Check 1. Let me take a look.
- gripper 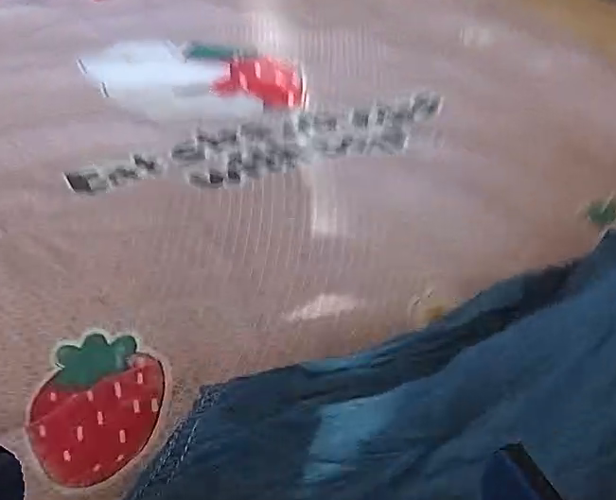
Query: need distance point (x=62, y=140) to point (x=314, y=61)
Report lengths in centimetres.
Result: 20.4 centimeters
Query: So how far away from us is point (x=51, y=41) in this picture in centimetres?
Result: 42.5 centimeters
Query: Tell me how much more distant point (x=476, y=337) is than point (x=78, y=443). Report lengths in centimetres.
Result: 3.4 centimeters
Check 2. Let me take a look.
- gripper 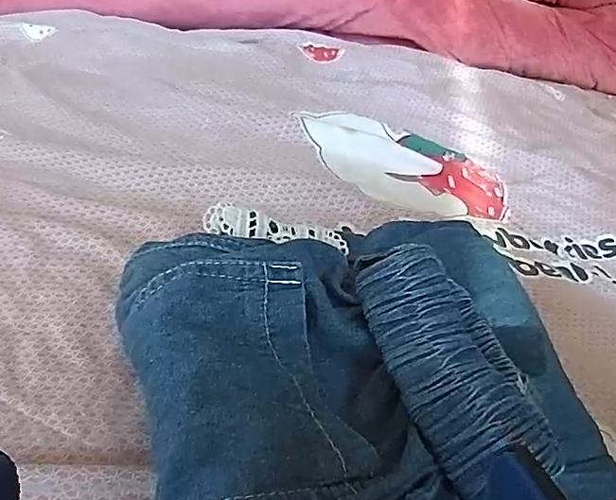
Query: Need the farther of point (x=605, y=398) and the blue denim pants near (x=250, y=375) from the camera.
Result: point (x=605, y=398)
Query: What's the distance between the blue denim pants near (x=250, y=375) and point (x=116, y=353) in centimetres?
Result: 9.4 centimeters
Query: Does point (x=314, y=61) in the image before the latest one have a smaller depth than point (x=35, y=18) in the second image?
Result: yes
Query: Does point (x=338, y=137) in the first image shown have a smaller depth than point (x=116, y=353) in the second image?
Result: no
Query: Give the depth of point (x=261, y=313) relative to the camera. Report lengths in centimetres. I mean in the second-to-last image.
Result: 24.8 centimeters
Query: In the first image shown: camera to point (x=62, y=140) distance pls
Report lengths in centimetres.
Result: 32.7 centimeters
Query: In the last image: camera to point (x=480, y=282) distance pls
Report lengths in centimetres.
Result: 27.6 centimeters
